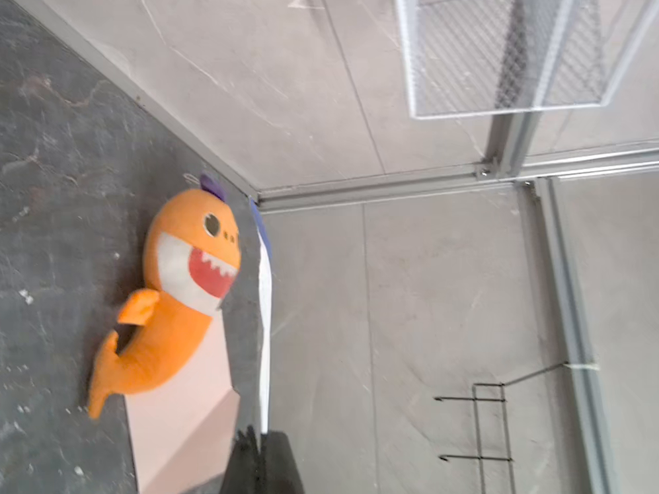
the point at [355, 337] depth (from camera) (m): 0.802
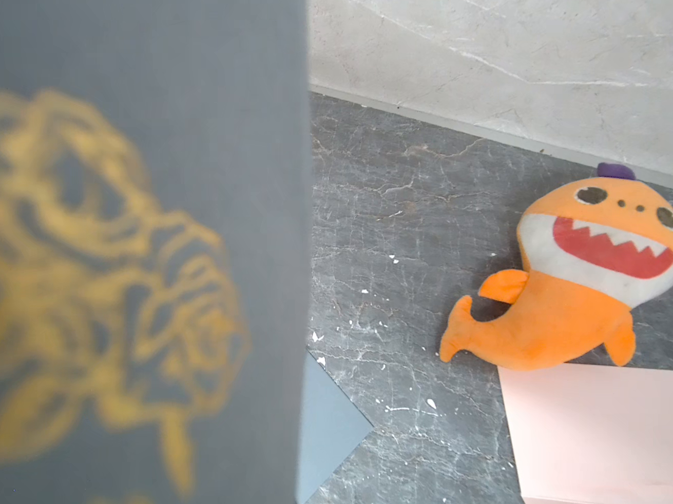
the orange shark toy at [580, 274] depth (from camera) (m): 0.347
